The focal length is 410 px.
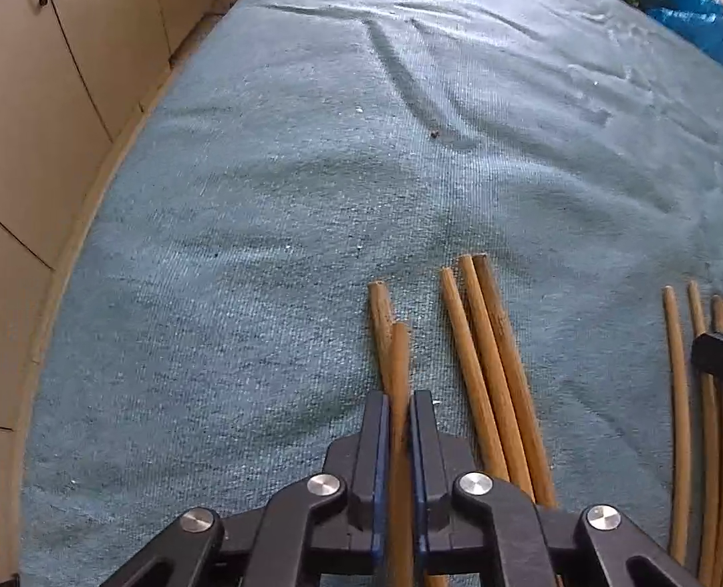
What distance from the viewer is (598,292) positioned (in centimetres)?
15.7

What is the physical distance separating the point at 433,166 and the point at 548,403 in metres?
0.108

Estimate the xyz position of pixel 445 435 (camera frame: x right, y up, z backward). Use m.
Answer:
(0.021, -0.036, -0.099)

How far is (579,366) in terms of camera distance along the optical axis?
0.143 meters

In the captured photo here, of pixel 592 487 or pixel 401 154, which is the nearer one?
pixel 592 487

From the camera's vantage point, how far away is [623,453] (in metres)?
0.132

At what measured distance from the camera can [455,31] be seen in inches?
8.45

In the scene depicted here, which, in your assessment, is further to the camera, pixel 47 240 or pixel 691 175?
pixel 47 240

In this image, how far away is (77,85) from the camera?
2.288 ft

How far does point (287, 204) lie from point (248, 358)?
0.200 feet

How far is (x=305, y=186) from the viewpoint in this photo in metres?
0.158

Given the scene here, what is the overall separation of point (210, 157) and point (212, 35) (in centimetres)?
9.6

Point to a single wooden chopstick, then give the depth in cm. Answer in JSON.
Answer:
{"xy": [400, 372], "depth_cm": 13.1}

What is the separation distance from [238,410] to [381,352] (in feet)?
0.168

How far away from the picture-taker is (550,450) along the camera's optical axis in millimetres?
130

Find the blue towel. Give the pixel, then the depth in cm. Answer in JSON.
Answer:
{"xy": [403, 151], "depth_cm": 17.0}

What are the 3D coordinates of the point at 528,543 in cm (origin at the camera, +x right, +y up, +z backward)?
(2.8, -4.4, -5.8)

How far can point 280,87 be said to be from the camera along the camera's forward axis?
0.580 feet

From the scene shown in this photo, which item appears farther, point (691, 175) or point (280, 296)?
point (691, 175)
